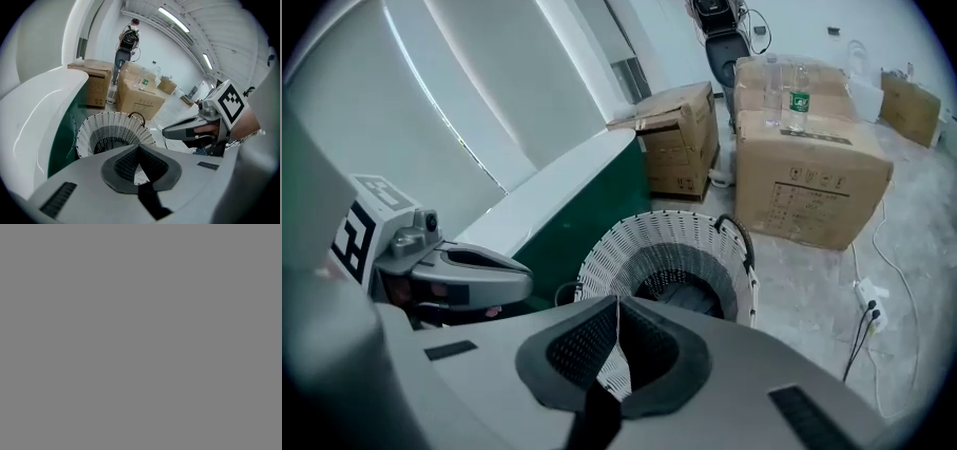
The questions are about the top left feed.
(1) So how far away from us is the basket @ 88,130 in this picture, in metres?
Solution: 0.315 metres
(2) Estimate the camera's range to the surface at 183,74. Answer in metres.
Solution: 3.317 metres
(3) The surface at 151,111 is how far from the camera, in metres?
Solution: 0.941 metres
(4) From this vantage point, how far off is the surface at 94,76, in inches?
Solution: 20.5 inches
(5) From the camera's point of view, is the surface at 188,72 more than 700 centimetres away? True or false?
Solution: false
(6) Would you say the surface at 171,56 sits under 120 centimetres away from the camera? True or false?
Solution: false
